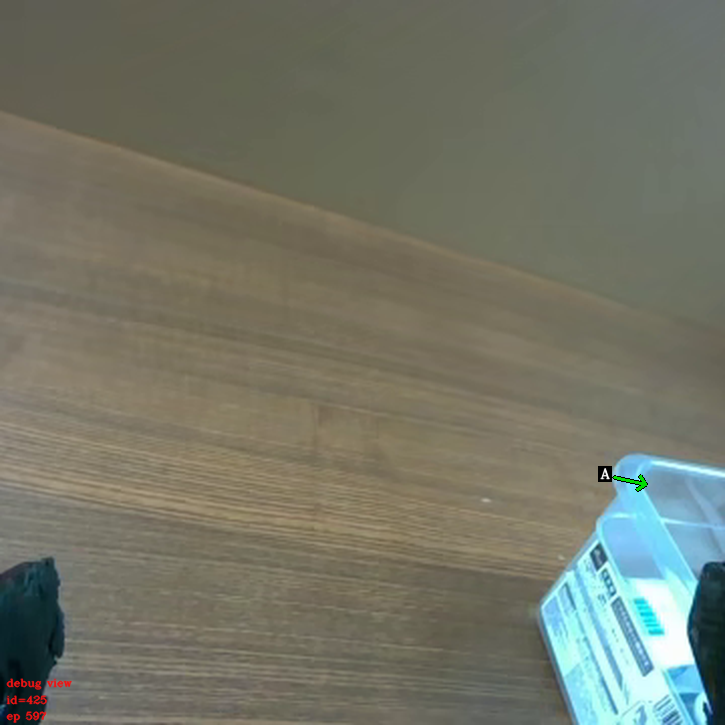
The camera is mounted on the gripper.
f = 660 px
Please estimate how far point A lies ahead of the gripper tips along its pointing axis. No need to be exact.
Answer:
6 inches
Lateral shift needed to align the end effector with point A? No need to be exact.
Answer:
right by 4 inches
